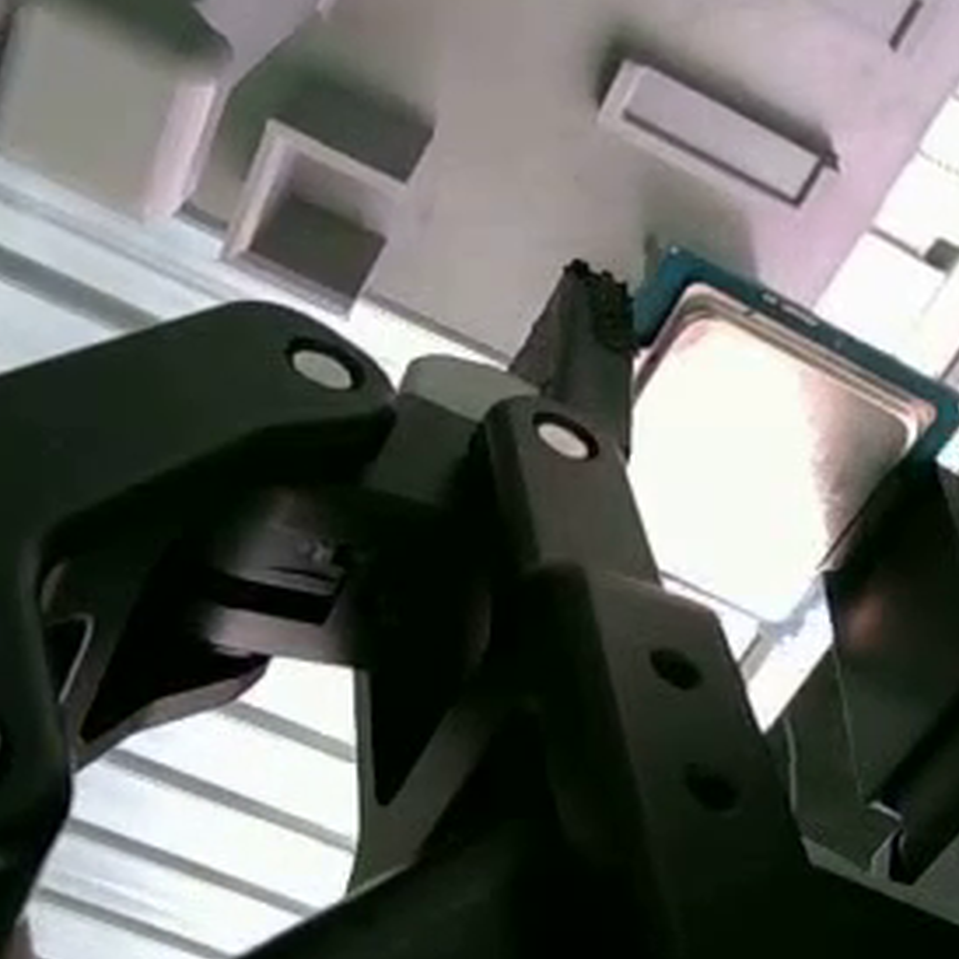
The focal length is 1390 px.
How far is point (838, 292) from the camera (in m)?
0.37
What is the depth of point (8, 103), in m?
0.20
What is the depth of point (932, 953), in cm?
8.7
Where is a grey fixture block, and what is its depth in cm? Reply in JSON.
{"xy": [652, 110], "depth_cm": 33.1}
